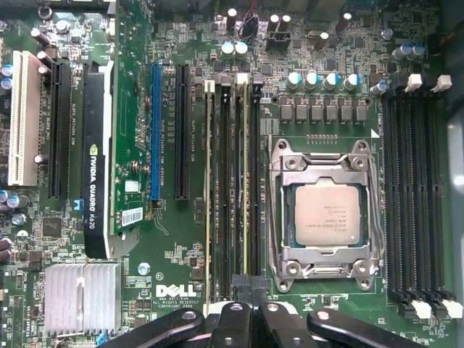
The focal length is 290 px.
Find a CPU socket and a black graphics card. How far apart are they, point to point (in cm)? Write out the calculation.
CPU socket: at (326, 213), depth ≈ 19.0 cm
Black graphics card: at (96, 160), depth ≈ 12.4 cm
Offset in the image plane ≈ 12.5 cm
Depth offset = 19.0 − 12.4 = 6.6 cm
Distance = √(offset in the image plane² + depth offset²) = √(12.5² + 6.6²) = 14.1 cm
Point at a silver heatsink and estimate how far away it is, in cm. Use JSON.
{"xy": [80, 293], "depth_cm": 17.8}
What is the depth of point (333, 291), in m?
0.194
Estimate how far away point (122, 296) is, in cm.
18.9
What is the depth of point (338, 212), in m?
0.190
